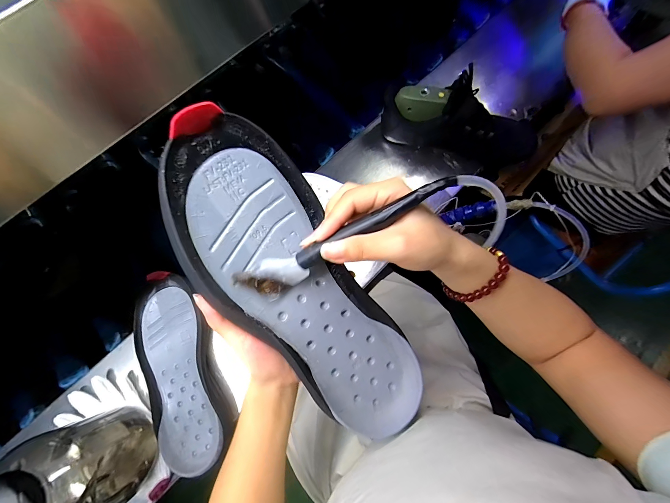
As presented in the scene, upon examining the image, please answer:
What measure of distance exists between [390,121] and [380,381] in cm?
46.5

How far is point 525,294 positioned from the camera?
0.243 m

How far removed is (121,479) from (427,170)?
0.748 meters

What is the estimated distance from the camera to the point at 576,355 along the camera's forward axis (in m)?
0.250

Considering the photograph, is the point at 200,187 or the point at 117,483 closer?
the point at 200,187

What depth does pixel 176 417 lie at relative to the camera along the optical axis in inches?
17.66

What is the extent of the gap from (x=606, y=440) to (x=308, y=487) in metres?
0.386

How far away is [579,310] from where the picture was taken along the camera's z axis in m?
0.266

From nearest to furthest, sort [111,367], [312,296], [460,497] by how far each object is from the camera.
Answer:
1. [460,497]
2. [312,296]
3. [111,367]

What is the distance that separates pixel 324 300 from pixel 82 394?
0.503 metres

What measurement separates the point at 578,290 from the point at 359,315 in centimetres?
129.2

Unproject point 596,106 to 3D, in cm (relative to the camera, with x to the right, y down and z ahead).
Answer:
(51.6, -28.6, 55.9)

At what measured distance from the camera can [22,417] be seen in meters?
0.515

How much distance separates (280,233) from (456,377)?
0.988ft

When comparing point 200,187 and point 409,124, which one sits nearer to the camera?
point 200,187

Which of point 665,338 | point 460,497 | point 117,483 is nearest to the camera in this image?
point 460,497

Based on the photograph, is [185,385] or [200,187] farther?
[185,385]

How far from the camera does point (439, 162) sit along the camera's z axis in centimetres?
57.8

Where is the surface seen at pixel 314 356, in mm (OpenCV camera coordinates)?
(-19, 95, 256)

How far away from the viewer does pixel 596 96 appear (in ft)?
1.745

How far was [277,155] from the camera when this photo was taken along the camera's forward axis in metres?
0.229

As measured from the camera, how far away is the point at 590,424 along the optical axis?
232mm

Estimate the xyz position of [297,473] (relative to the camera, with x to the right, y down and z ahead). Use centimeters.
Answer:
(-6.1, 35.1, 44.8)
